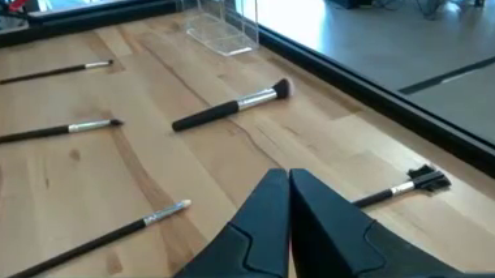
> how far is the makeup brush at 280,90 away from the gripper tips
Distance is 343 mm.
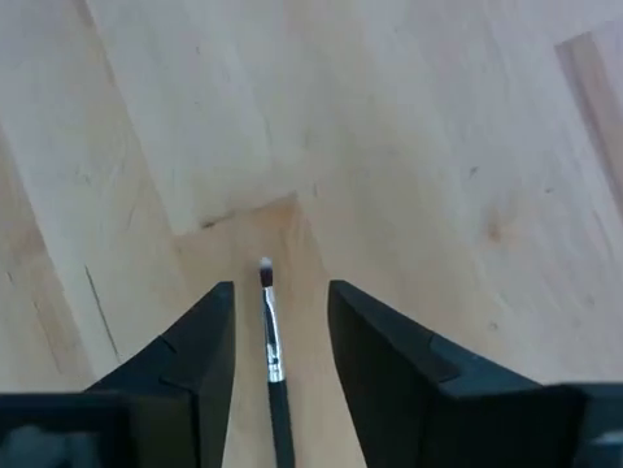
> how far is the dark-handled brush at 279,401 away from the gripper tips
Distance is 46 mm.
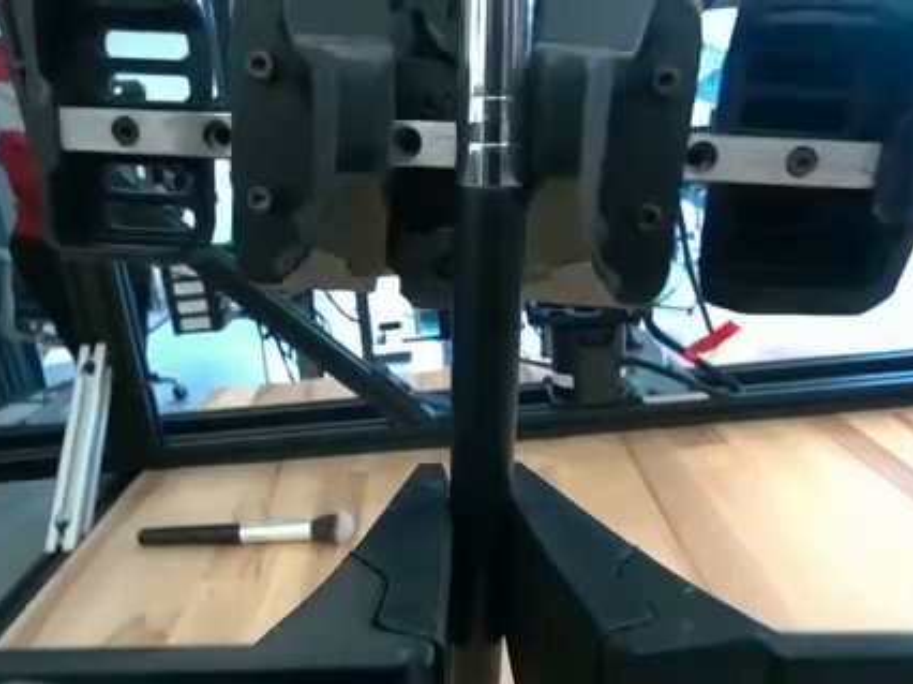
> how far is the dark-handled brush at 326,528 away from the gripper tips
Distance is 327 mm.
